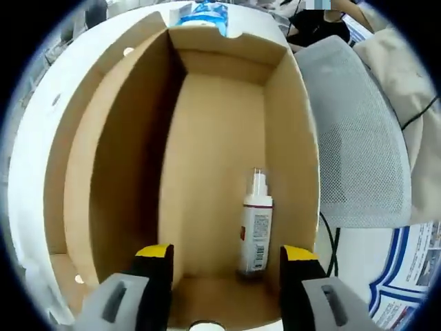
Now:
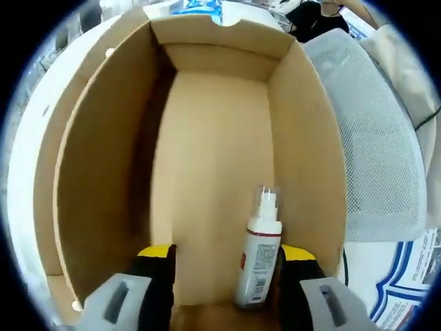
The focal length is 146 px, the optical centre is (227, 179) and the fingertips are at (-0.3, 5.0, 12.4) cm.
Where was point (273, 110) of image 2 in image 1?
[267, 109]
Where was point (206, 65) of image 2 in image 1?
[212, 69]
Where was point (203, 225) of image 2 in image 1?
[207, 206]
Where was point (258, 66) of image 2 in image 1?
[257, 72]
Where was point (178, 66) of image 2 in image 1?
[188, 68]
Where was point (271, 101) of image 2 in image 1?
[266, 101]
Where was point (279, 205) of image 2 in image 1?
[269, 184]
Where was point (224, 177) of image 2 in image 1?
[224, 163]
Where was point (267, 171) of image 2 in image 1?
[260, 158]
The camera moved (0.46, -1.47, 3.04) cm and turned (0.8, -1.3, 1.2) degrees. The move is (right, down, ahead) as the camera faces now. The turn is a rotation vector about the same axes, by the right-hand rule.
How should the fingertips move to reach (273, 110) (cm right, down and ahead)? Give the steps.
In image 1: (267, 109)
Lens distortion: too large to triangulate
Depth: about 15.1 cm
Right of the camera: about 5.5 cm
Down from the camera: about -8.1 cm
From the fingertips = (right, down, depth) - fingertips = (5.5, -8.1, 15.1) - (-0.3, 5.0, 12.4) = (5.8, -13.1, 2.7) cm
Between the fingers? no
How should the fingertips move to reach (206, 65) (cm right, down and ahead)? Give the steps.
In image 1: (212, 69)
Lens distortion: too large to triangulate
Depth: about 13.6 cm
Right of the camera: about -2.6 cm
Down from the camera: about -14.0 cm
From the fingertips = (right, down, depth) - fingertips = (-2.6, -14.0, 13.6) - (-0.3, 5.0, 12.4) = (-2.3, -19.0, 1.2) cm
Between the fingers? no
